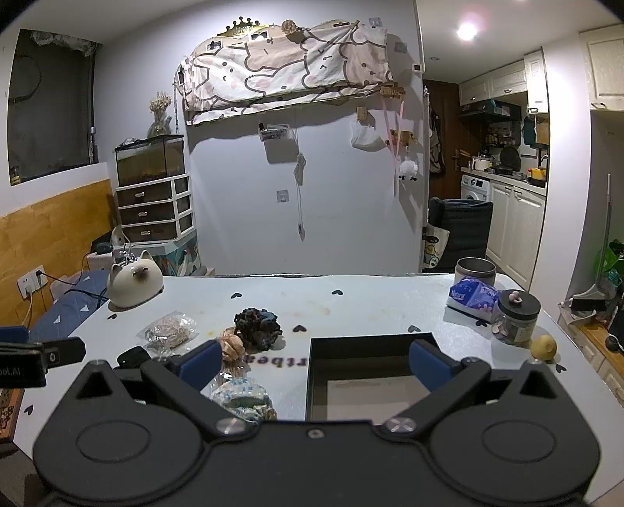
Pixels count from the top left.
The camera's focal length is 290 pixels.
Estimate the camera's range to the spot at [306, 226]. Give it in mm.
Roughly 1395 mm.
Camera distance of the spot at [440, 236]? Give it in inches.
Roughly 55.4 in.
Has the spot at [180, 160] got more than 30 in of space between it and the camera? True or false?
True.
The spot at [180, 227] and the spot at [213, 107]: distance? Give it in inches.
Roughly 23.4 in.
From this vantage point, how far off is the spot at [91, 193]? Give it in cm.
Roughly 117.8 cm.
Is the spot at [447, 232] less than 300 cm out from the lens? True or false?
True.
